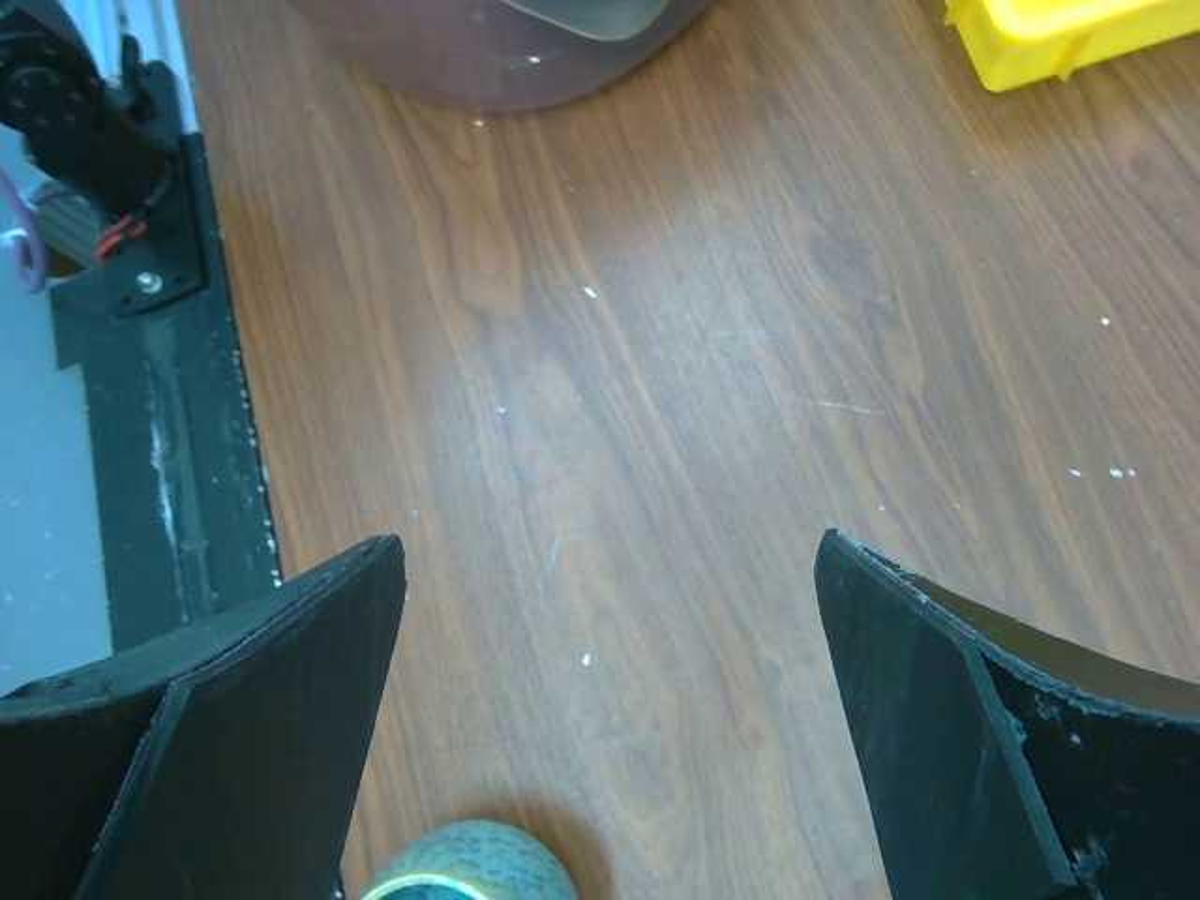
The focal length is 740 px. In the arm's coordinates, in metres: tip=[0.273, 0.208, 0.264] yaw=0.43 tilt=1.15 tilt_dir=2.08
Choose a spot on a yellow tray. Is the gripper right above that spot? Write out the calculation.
Yellow tray: pixel (1022, 42)
Going straight down, the gripper lands at: (687, 618)
Offset right in the image ≈ 0.181 m
Offset up in the image ≈ 0.284 m
Image right, in the arm's axes = (cos(yaw), sin(yaw)) = (cos(0.43), sin(0.43)) = (0.909, 0.417)
Image up, in the arm's axes = (-sin(yaw), cos(yaw)) = (-0.417, 0.909)
Move = offset right * image right + offset up * image up = 0.181 * (0.909, 0.417) + 0.284 * (-0.417, 0.909) = (0.046, 0.334) m
New position = tip + move = (0.273, 0.208) + (0.046, 0.334) = (0.319, 0.542) m
Distance to move = sqrt(0.046^2 + 0.334^2) = 0.337 m
Lined up (within 0.02 m)? 0.337 >= 0.02, so no
